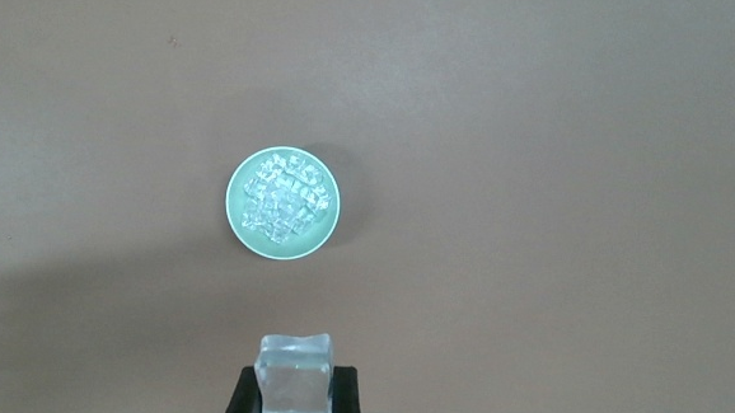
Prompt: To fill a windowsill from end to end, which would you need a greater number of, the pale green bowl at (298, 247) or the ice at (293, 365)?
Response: the ice

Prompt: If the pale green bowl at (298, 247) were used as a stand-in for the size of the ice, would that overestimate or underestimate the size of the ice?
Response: overestimate

